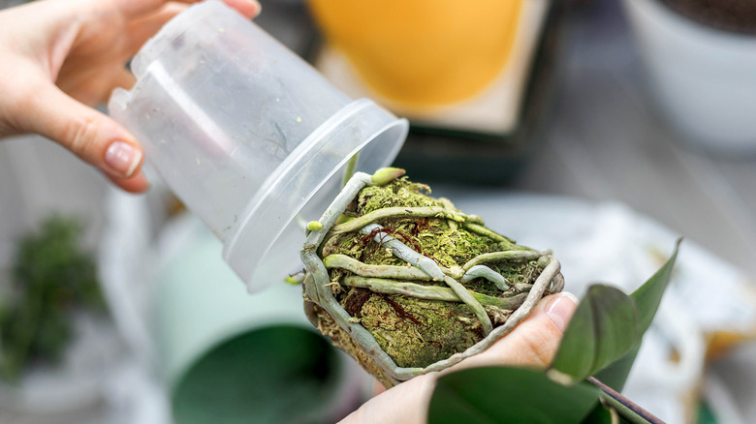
the glossy green leaf at (645, 318) camera range - 14.2 in
